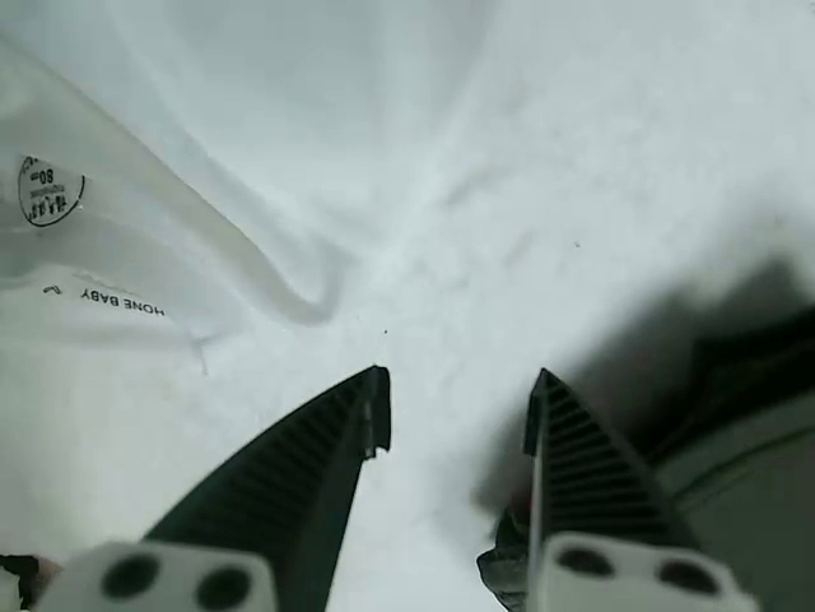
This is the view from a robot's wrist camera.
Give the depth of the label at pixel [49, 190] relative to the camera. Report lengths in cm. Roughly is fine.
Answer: Somewhere near 18 centimeters.
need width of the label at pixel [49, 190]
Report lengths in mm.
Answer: 18 millimeters wide.
